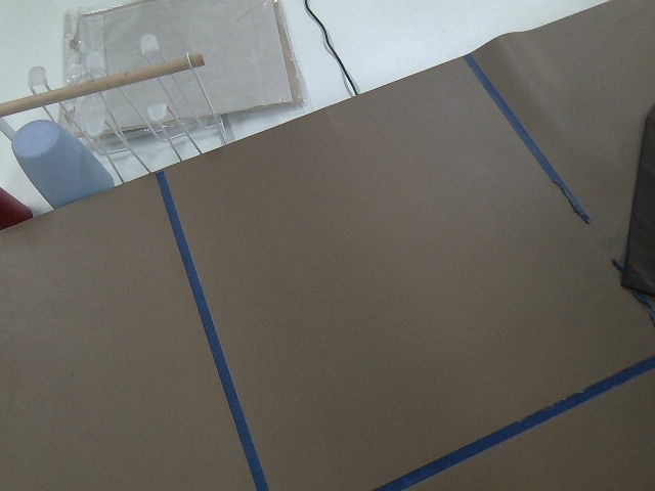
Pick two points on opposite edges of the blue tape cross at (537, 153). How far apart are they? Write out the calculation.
Actual size ≈ 25.4 cm
Edge pixels: (466, 55), (588, 223)
Size in the image = sqrt((588 - 466)^2 + (223 - 55)^2) = 208 px
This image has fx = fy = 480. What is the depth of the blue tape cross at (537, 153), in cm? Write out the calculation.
Distance from the camera = focal length * actual size / size in the image = 480 * 25.4 / 208 = 58.6 cm
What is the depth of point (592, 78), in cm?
57.5
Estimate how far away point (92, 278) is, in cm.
50.7
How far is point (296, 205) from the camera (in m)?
0.528
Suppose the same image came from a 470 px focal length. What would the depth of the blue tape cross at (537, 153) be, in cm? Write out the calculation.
Distance from the camera = focal length * actual size / size in the image = 470 * 25.4 / 208 = 57.4 cm
